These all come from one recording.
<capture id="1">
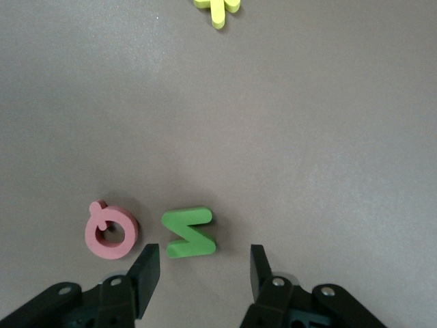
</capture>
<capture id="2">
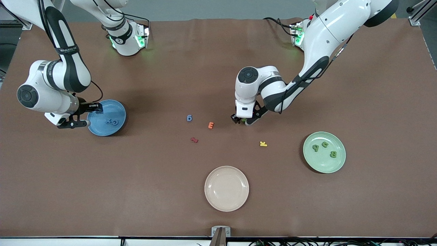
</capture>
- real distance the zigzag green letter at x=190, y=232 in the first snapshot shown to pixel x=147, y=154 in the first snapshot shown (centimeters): 5.7
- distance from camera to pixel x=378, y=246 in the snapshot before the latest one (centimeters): 17.7
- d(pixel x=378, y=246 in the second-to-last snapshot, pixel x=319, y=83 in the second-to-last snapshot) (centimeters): 11.6
